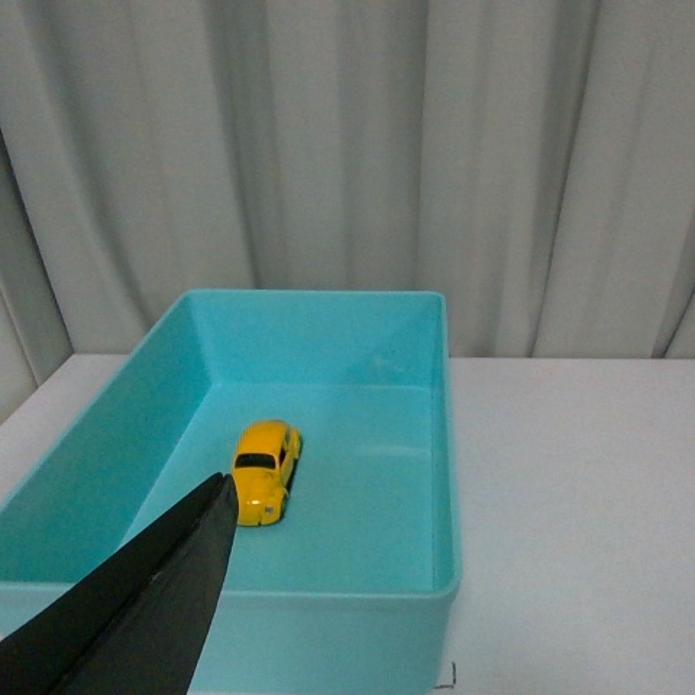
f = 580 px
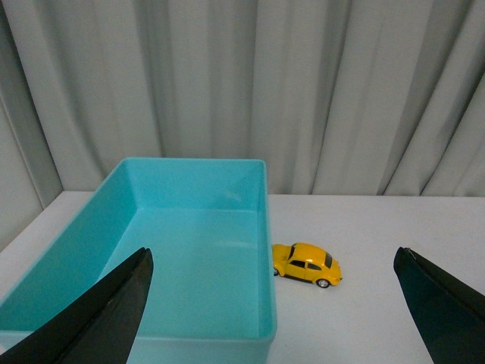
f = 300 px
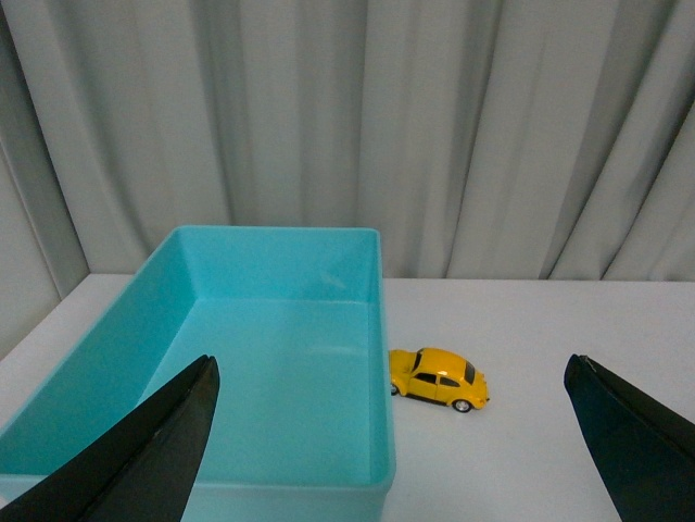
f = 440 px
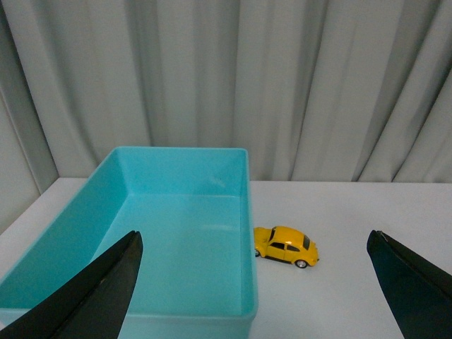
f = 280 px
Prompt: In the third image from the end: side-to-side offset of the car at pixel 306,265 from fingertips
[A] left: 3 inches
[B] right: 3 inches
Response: [B] right: 3 inches

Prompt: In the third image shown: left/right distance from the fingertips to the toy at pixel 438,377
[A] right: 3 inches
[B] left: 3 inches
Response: [A] right: 3 inches

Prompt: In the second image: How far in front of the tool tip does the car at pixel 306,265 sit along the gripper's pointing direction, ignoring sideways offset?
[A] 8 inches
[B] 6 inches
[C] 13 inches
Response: [A] 8 inches

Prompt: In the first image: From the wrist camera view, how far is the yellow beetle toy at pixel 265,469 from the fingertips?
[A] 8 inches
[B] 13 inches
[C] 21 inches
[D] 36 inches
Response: [B] 13 inches

